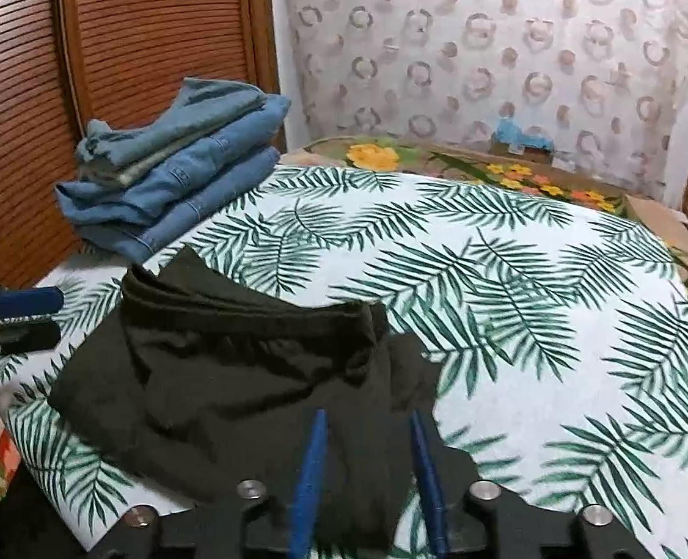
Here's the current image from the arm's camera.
**Question:** From the camera, how far is the spot at 589,101? Report lengths in millimeters. Return JSON.
**Answer:** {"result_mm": 1428}

**Question:** between the spot at 384,202 and the spot at 518,287 which is further from camera
Return JSON.
**Answer:** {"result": "spot at 384,202"}

**Question:** farther from camera: the spot at 189,42 or the spot at 229,110? Return JSON.
**Answer:** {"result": "spot at 189,42"}

**Question:** camera to the spot at 622,228 distance pls
Report lengths in millimeters. Return JSON.
**Answer:** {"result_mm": 336}

**Question:** Is the camera more than 130 mm away from the spot at 603,526? Return JSON.
**Answer:** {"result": false}

**Question:** From the spot at 518,287, how far is the spot at 384,202? Report lengths in millimeters. Return JSON.
**Answer:** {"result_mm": 179}

